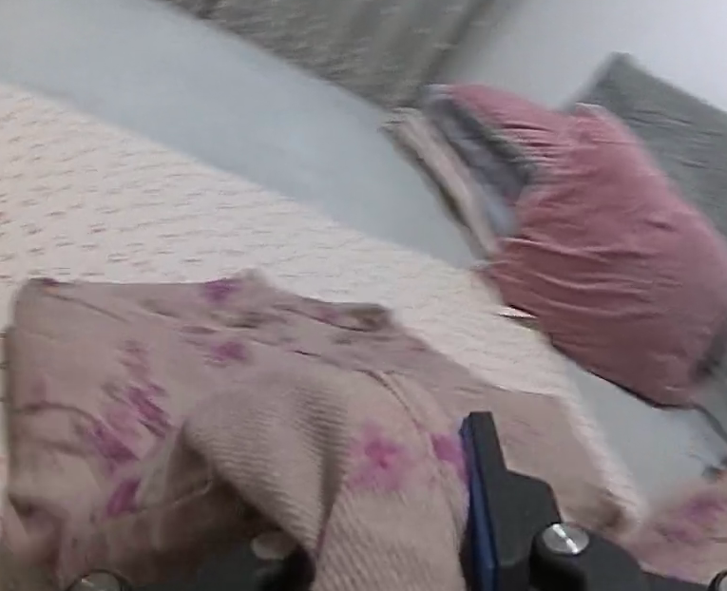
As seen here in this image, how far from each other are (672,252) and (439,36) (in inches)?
79.11

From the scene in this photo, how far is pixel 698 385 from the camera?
121.5 centimetres

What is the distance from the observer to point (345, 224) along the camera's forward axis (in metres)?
0.903

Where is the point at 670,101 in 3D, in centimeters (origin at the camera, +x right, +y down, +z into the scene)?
(95.8, -61.8, 159.0)

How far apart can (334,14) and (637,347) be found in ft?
6.695

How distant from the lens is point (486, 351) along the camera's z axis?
2.757 ft

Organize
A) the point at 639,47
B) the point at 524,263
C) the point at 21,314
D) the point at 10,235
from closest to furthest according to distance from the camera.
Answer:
the point at 21,314 → the point at 10,235 → the point at 524,263 → the point at 639,47

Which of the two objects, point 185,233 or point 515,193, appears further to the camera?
point 515,193

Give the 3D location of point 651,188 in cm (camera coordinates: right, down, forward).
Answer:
(49.4, -18.6, 91.1)

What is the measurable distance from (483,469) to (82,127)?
71.5cm

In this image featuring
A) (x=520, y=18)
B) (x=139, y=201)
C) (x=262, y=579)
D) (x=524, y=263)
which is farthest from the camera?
(x=520, y=18)

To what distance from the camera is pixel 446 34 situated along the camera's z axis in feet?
8.411

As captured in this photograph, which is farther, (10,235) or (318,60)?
(318,60)

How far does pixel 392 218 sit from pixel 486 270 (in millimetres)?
195

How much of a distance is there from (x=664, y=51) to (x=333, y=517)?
7.024ft

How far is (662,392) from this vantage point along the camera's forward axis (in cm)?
104.8

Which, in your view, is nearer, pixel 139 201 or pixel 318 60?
pixel 139 201

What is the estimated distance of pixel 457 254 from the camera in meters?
1.109

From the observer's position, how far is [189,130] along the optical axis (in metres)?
0.849

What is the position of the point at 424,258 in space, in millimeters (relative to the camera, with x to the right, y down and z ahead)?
(102, -62, 986)

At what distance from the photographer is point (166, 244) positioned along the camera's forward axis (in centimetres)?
58.6

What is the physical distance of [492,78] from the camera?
8.176 feet

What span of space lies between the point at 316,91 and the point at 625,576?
1522 millimetres
